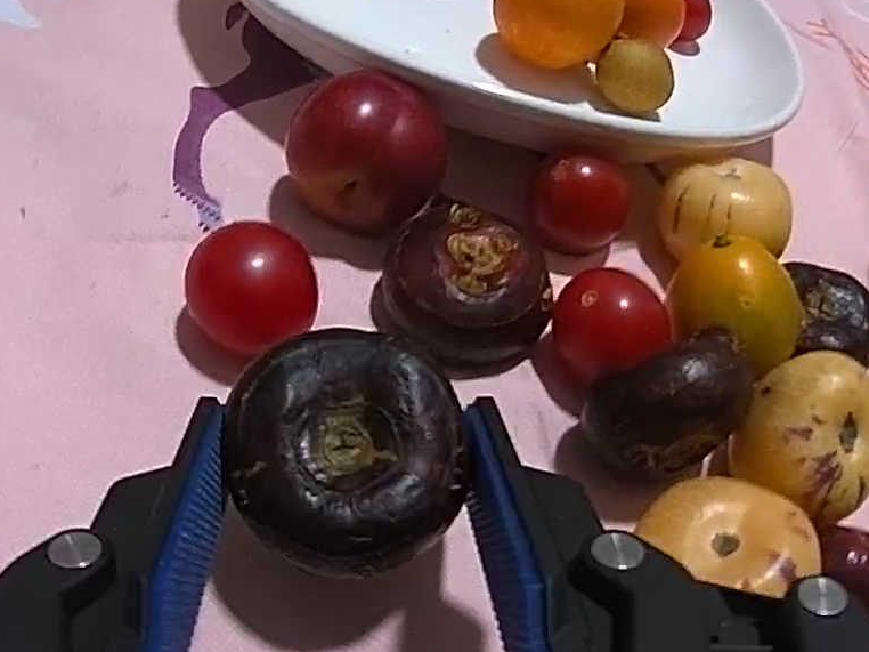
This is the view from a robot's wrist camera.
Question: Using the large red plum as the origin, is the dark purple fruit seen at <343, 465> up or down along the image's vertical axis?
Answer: down

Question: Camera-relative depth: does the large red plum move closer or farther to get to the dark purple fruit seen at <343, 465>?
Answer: closer

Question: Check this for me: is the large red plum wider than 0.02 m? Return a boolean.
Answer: true

